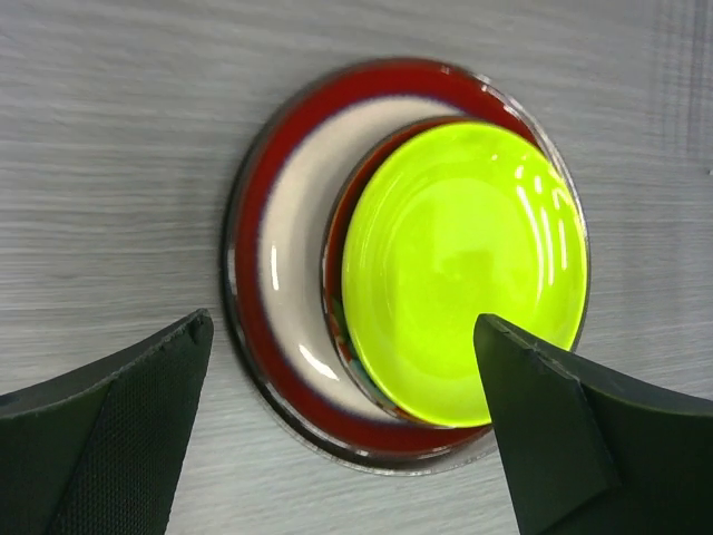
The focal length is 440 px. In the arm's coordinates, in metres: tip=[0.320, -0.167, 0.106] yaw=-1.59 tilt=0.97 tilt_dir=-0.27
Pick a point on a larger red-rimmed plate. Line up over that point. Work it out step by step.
Larger red-rimmed plate: pixel (284, 256)
Going straight down, the gripper lands at: (301, 314)
Error right in the picture ≈ -0.009 m
Error up in the picture ≈ 0.028 m
Picture right, in the arm's axes = (cos(yaw), sin(yaw)) = (cos(-1.59), sin(-1.59)) = (-0.019, -1.000)
Picture up, in the arm's axes = (-sin(yaw), cos(yaw)) = (1.000, -0.019)
Move = error right * picture right + error up * picture up = -0.009 * (-0.019, -1.000) + 0.028 * (1.000, -0.019) = (0.028, 0.008) m
New position = tip + move = (0.320, -0.167) + (0.028, 0.008) = (0.348, -0.159) m
Distance to move = sqrt(0.028^2 + 0.008^2) = 0.029 m
Lined up to begin with (within 0.02 m)? 0.029 >= 0.02, so no
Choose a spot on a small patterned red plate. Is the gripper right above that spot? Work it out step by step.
Small patterned red plate: pixel (334, 268)
Going straight down, the gripper lands at: (301, 314)
Error right in the picture ≈ 0.009 m
Error up in the picture ≈ 0.021 m
Picture right, in the arm's axes = (cos(yaw), sin(yaw)) = (cos(-1.59), sin(-1.59)) = (-0.019, -1.000)
Picture up, in the arm's axes = (-sin(yaw), cos(yaw)) = (1.000, -0.019)
Move = error right * picture right + error up * picture up = 0.009 * (-0.019, -1.000) + 0.021 * (1.000, -0.019) = (0.021, -0.009) m
New position = tip + move = (0.320, -0.167) + (0.021, -0.009) = (0.341, -0.176) m
Distance to move = sqrt(0.021^2 + (-0.009)^2) = 0.023 m
Lined up (within 0.02 m)? 0.023 >= 0.02, so no
